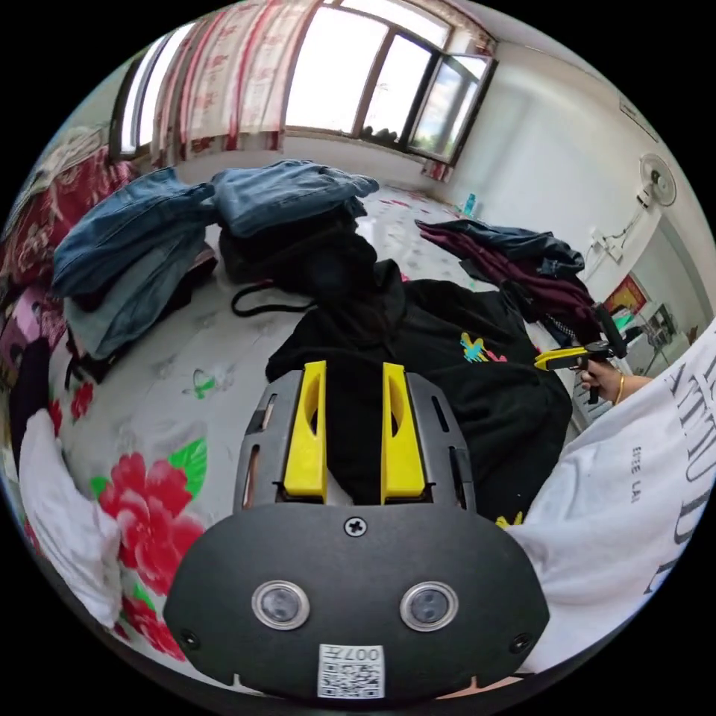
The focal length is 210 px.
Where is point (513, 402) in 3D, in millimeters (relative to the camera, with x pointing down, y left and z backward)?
(68, -281, -319)

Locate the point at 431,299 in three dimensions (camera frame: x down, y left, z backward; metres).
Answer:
(-0.149, -0.163, -0.448)

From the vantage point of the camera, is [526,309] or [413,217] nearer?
[526,309]

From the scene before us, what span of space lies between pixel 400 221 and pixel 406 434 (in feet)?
3.594

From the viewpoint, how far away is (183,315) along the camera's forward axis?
317mm

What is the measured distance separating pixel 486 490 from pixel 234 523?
0.327m

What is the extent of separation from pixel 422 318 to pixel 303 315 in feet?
0.793

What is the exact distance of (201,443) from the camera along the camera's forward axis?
216 mm

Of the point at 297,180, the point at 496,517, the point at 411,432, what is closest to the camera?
the point at 411,432

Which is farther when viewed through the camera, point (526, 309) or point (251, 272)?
point (526, 309)

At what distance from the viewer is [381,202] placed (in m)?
1.063

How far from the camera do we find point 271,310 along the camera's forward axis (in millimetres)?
367

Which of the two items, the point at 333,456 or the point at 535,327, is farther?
the point at 535,327

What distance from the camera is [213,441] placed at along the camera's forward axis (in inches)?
8.74

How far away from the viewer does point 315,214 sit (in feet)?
1.185

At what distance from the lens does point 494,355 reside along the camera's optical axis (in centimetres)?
42.0

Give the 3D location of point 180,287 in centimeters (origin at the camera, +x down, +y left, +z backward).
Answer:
(-15.7, 36.4, -31.4)

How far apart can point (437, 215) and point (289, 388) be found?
5.470 feet

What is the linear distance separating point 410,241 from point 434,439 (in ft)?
2.767

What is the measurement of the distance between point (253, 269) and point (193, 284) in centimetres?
13.9

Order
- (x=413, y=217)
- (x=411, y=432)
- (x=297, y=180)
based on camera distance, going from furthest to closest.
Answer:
(x=413, y=217) → (x=297, y=180) → (x=411, y=432)

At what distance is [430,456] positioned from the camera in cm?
7.1

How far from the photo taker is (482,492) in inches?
9.38
